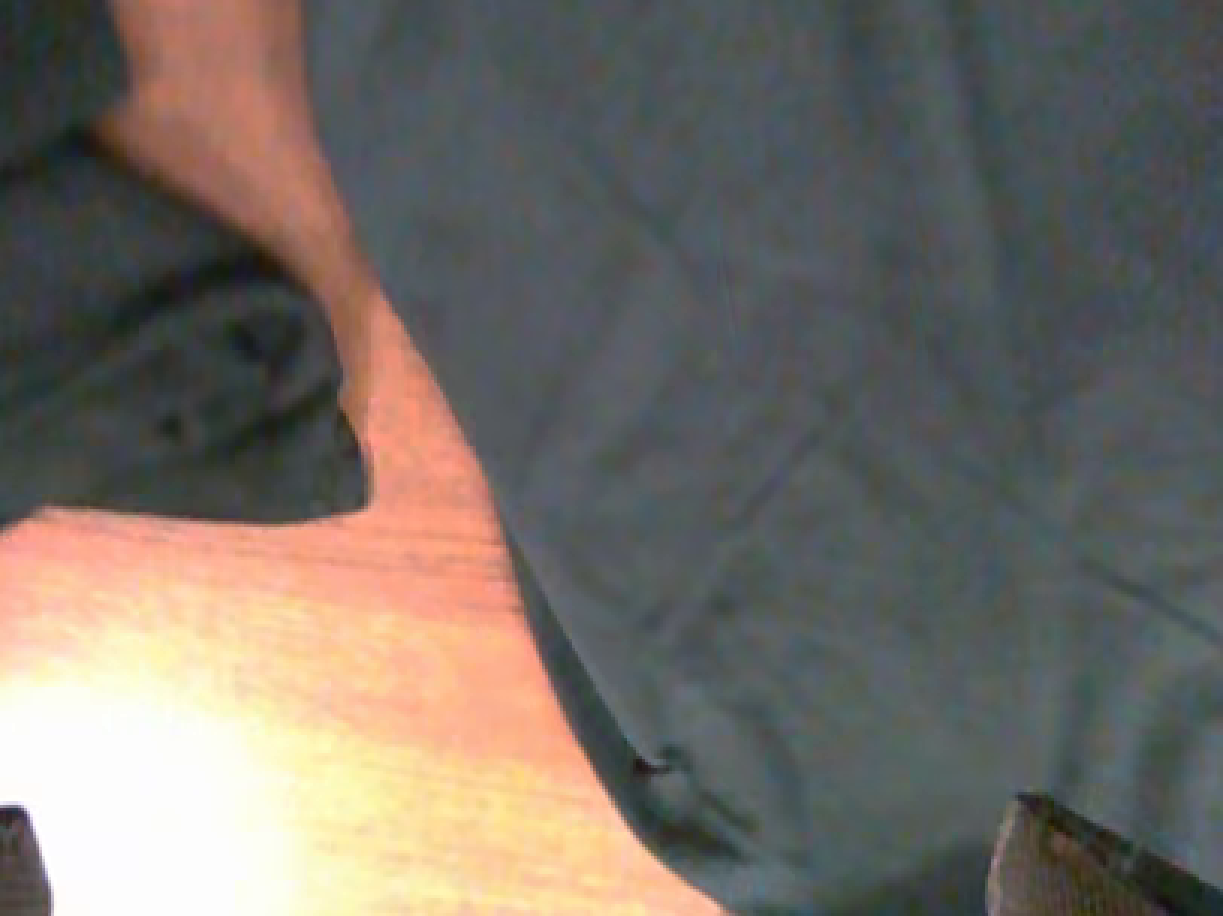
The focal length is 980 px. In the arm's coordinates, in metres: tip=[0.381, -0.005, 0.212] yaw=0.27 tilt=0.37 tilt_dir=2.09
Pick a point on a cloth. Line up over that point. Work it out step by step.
Cloth: at (935, 278)
Going straight down, the gripper lands at: (589, 547)
Offset right in the image ≈ 0.104 m
Offset up in the image ≈ 0.085 m
Image right, in the arm's axes = (cos(yaw), sin(yaw)) = (cos(0.27), sin(0.27)) = (0.964, 0.267)
Image up, in the arm's axes = (-sin(yaw), cos(yaw)) = (-0.267, 0.964)
Move = offset right * image right + offset up * image up = 0.104 * (0.964, 0.267) + 0.085 * (-0.267, 0.964) = (0.078, 0.110) m
Target = tip + move = (0.381, -0.005) + (0.078, 0.110) = (0.459, 0.105) m
Length of the move = sqrt(0.078^2 + 0.110^2) = 0.135 m
Already lined up (within 0.02 m)? 0.135 >= 0.02, so no
